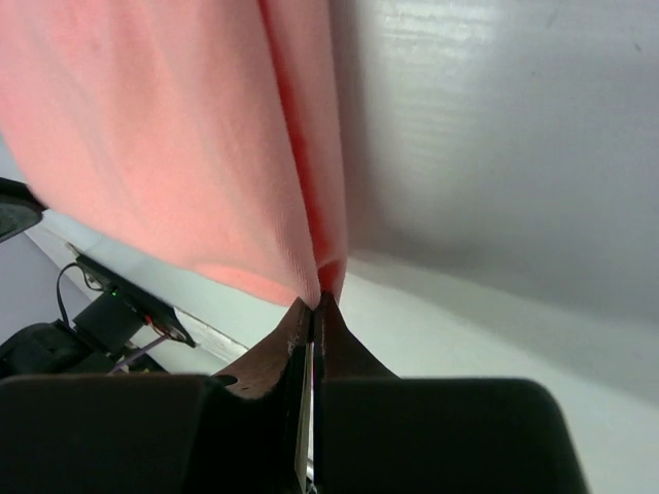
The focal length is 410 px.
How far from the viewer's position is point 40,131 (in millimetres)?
191

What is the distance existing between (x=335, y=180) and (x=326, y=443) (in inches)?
4.02

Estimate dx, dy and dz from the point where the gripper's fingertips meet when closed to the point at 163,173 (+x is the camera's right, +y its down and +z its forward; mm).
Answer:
(-61, -49, 10)

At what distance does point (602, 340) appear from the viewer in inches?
4.74

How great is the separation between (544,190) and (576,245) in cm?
1.8

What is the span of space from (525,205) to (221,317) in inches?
11.39

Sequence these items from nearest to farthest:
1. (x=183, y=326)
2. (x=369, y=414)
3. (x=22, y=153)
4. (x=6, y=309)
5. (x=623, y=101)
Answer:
(x=369, y=414), (x=623, y=101), (x=22, y=153), (x=183, y=326), (x=6, y=309)

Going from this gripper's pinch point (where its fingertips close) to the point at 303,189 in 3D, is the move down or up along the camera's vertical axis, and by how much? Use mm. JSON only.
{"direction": "up", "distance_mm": 38}

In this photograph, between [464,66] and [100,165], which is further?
[100,165]

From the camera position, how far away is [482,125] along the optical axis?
0.09 metres

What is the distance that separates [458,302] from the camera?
0.481 feet

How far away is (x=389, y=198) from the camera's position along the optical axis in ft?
0.42

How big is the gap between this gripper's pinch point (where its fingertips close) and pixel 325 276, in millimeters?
11

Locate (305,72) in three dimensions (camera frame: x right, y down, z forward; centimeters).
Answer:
(-0.7, -4.6, 10.6)

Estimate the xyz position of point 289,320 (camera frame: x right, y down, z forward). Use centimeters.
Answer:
(-1.2, 2.0, 11.6)

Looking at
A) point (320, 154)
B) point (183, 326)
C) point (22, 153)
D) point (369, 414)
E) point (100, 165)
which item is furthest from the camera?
point (183, 326)

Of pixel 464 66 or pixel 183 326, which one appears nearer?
pixel 464 66

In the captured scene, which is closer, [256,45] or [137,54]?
[256,45]

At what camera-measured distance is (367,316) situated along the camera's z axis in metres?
0.20

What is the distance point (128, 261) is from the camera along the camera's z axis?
0.40m

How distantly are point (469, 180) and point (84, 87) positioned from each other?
144 millimetres

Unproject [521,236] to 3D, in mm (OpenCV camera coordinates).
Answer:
(52, -4, 110)

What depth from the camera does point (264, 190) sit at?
0.399 ft

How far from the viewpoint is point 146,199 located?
17.7 cm

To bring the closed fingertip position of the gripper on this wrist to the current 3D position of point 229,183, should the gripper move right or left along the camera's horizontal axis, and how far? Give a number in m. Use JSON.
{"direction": "left", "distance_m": 0.028}

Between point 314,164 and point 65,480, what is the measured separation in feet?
0.34

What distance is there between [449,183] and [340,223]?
4.0 cm
